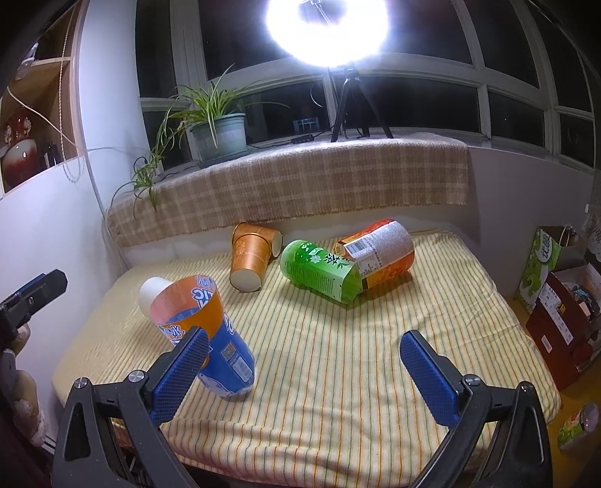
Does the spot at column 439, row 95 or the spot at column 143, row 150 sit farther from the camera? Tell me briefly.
The spot at column 439, row 95 is deeper.
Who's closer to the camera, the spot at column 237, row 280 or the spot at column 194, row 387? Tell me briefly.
The spot at column 194, row 387 sits closer.
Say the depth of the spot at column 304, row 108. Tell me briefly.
99.7 centimetres.
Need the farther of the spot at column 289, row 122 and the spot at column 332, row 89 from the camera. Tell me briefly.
The more distant is the spot at column 289, row 122.
